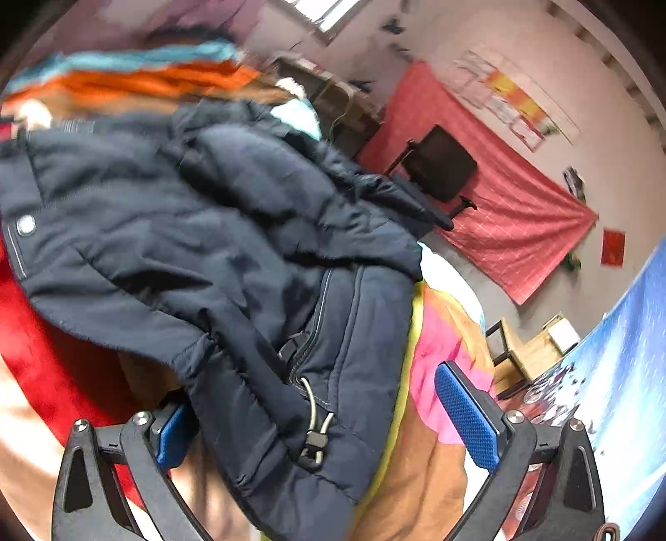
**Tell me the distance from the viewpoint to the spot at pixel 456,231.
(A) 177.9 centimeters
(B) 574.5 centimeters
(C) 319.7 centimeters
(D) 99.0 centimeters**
(A) 177.9 centimeters

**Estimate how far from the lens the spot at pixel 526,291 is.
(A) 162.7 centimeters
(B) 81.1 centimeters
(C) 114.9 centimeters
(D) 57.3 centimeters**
(A) 162.7 centimeters

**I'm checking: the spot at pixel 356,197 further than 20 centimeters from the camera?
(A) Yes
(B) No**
(A) Yes

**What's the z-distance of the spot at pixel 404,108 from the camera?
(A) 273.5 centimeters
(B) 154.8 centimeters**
(B) 154.8 centimeters

